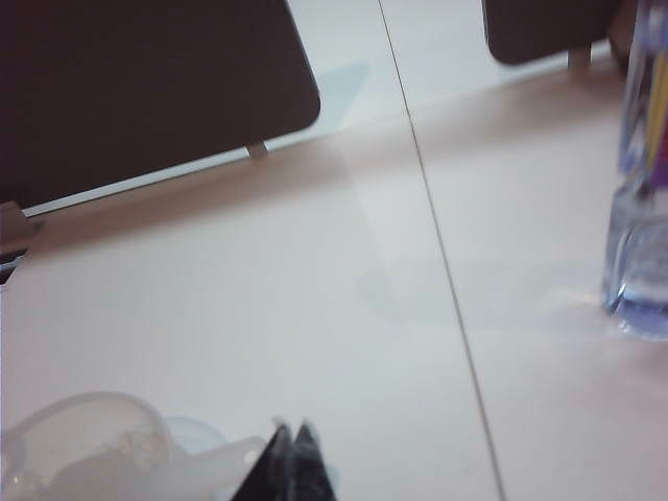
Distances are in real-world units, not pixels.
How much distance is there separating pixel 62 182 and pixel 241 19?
0.340 meters

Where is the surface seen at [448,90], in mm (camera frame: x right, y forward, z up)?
(141, 620, 207)

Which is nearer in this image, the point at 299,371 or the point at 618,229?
the point at 618,229

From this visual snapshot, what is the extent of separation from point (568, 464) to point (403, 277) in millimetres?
187

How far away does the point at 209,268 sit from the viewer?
0.497m

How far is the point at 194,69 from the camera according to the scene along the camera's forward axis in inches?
21.11

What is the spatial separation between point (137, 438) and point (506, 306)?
27.4 centimetres

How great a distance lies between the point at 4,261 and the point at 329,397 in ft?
1.693

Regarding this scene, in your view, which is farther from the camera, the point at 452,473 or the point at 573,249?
the point at 573,249

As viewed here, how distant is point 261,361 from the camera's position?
0.392 meters

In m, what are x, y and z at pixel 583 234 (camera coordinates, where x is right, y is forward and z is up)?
(0.203, 0.397, 0.012)

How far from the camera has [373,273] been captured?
1.407 feet

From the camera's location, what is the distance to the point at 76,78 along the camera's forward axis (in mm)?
540

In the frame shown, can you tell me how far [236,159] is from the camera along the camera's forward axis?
0.650m

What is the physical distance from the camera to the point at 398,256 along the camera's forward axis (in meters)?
0.435

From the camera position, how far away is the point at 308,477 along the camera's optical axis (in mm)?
81

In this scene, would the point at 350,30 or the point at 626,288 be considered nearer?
the point at 626,288
